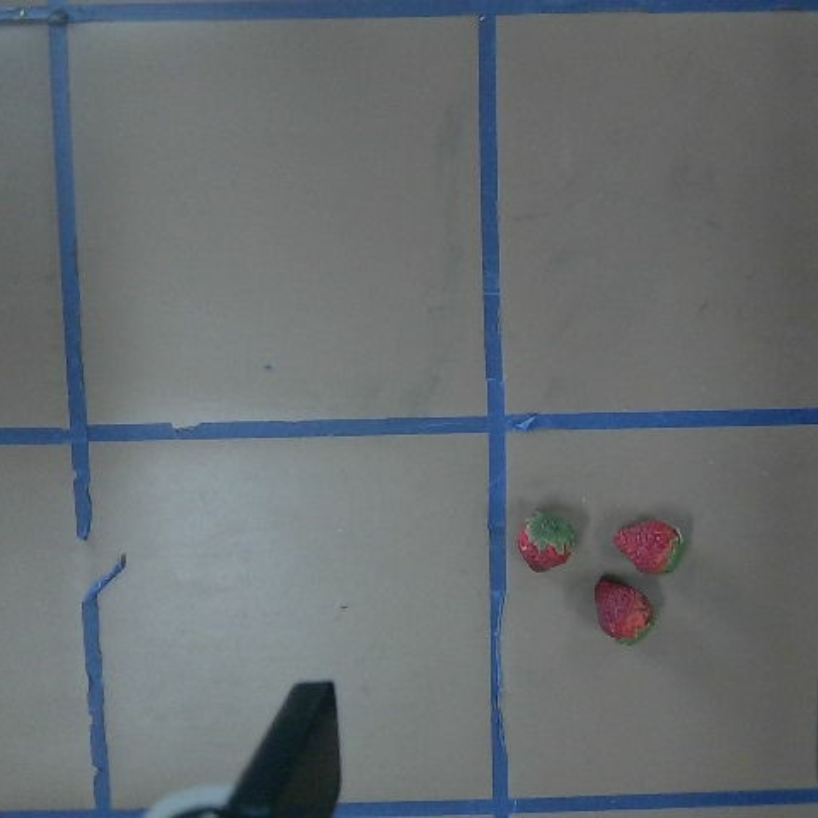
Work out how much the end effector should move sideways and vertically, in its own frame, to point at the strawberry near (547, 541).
It's 0.2in to the right and 1.8in down.
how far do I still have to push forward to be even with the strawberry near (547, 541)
The strawberry near (547, 541): 11.2in.
